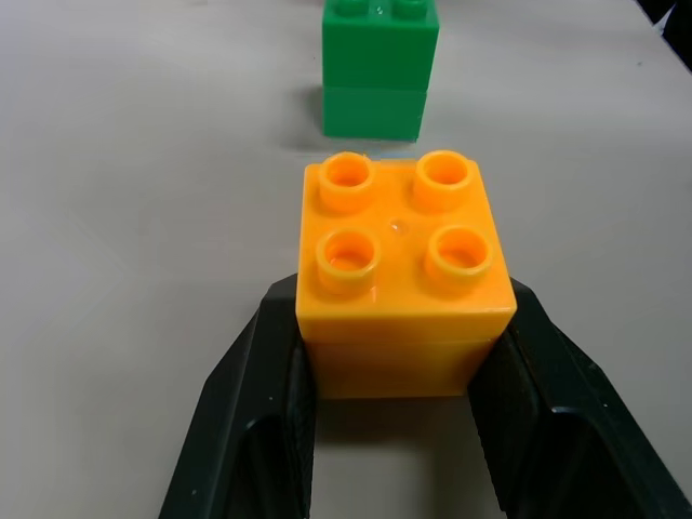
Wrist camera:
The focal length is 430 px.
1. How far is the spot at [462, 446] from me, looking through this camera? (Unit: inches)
It's about 3.2 inches away.
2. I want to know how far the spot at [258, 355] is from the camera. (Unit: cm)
Estimated at 6.6 centimetres.
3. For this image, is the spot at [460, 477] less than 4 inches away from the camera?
yes
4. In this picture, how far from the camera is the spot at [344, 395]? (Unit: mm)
It's roughly 86 millimetres from the lens.
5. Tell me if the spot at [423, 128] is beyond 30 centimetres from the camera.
no
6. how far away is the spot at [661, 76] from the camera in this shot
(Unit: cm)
I'd estimate 17.0 centimetres.
